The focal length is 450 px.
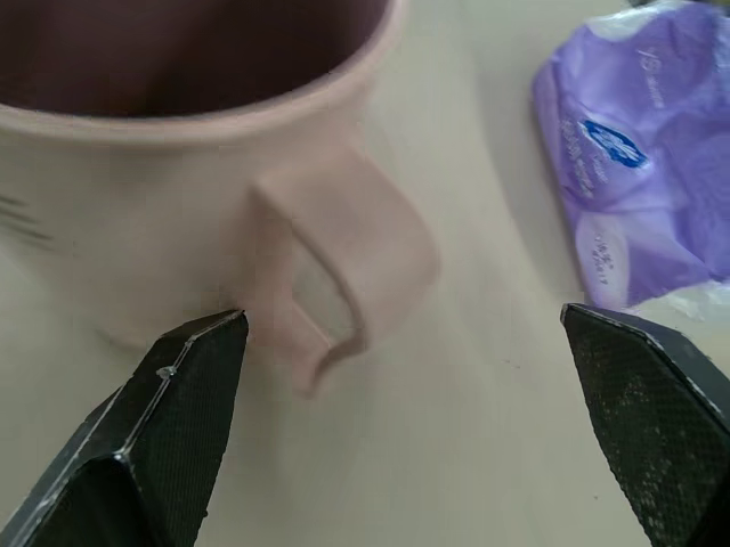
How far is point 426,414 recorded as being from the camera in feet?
0.46

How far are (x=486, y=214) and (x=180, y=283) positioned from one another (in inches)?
5.34

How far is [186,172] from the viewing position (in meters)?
0.06

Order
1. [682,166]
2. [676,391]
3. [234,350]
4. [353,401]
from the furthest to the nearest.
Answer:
1. [682,166]
2. [353,401]
3. [234,350]
4. [676,391]

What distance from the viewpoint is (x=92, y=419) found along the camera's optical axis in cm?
6.1

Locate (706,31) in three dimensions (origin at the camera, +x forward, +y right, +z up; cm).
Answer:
(18.9, 14.7, 10.3)

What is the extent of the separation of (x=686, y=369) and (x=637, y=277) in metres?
0.13

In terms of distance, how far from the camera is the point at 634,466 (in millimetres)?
73

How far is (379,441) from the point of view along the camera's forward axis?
131 millimetres

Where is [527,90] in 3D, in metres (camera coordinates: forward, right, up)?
(0.234, 0.088, 0.096)

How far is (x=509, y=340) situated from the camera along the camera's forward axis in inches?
6.39

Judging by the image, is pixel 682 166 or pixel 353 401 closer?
pixel 353 401

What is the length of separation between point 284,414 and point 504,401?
2.88 inches

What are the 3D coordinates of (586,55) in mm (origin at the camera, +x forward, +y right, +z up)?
(204, 104, 100)

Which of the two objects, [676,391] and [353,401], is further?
[353,401]

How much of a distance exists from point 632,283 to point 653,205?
0.03 meters

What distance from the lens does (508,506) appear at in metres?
0.13

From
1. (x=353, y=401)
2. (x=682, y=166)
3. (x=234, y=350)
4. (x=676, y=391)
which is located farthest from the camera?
(x=682, y=166)

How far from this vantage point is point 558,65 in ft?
0.68

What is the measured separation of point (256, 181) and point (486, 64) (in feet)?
0.68

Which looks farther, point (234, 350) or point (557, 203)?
point (557, 203)

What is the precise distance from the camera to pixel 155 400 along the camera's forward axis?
6.2 centimetres

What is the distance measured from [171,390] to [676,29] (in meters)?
0.24
